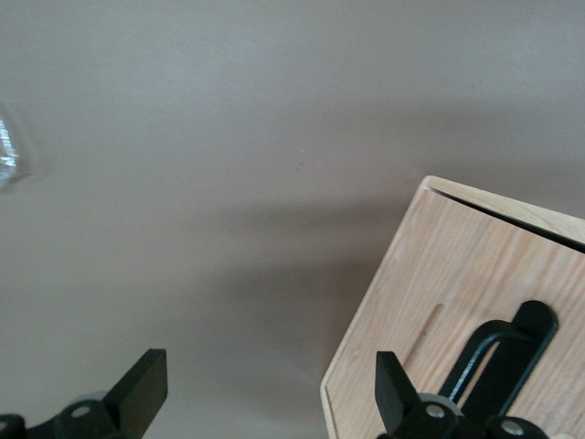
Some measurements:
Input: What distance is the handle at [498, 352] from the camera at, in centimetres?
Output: approx. 22.5 cm
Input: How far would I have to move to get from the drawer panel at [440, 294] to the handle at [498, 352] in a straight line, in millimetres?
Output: approx. 96 mm
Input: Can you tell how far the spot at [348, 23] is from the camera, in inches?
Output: approx. 15.2 in
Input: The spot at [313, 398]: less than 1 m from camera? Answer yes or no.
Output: yes
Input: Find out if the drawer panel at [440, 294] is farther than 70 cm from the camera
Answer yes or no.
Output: no
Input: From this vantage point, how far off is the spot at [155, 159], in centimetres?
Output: approx. 40.6 cm
